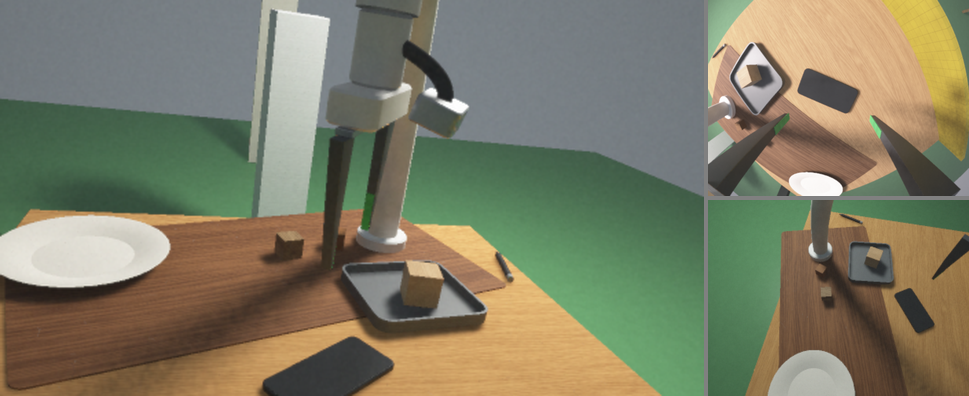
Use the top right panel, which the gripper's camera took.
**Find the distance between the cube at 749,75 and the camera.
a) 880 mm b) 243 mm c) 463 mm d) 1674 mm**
b)

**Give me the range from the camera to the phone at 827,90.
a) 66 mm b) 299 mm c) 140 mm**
b)

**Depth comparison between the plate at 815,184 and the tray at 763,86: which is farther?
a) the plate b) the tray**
a)

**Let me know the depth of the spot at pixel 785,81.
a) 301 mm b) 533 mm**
a)

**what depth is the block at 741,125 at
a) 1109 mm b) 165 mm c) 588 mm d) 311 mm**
d)

